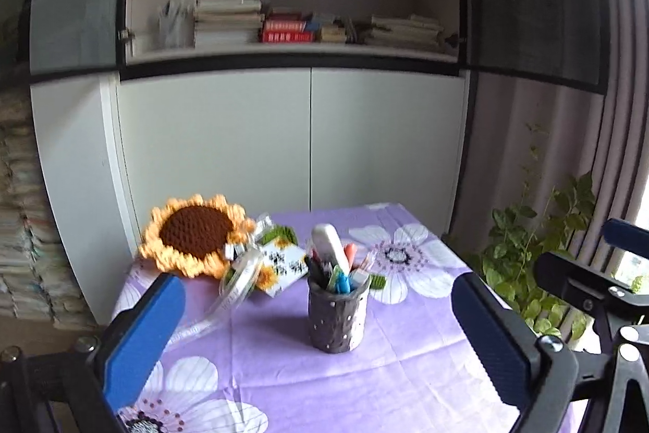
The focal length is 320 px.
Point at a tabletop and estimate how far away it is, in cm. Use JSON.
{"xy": [372, 390], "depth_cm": 30.0}
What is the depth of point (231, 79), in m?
0.752
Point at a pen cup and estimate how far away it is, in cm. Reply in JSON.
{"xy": [337, 321], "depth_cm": 33.2}
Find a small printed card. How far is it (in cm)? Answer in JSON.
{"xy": [283, 266], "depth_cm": 47.7}
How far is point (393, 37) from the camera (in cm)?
95.3
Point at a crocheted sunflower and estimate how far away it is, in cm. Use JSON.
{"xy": [196, 235], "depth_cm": 48.3}
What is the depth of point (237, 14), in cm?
75.1
